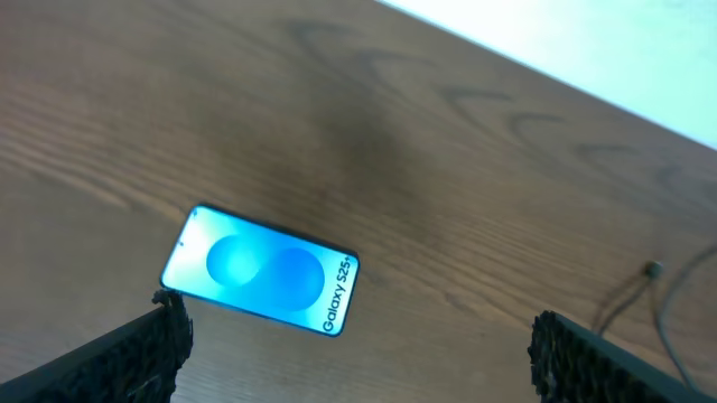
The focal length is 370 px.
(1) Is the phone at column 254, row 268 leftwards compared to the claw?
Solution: Yep.
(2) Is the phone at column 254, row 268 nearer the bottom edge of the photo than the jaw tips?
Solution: Nope.
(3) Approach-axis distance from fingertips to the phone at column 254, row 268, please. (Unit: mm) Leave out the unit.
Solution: 186
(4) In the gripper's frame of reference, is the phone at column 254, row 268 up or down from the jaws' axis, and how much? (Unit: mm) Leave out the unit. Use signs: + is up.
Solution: -117
